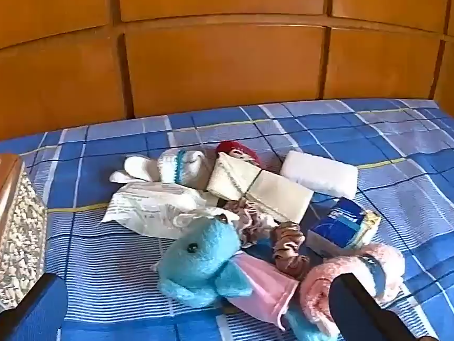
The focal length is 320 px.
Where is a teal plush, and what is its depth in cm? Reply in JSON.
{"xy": [198, 271], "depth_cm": 22.4}
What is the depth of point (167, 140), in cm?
47.4
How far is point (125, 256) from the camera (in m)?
0.302
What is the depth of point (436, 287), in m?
0.240
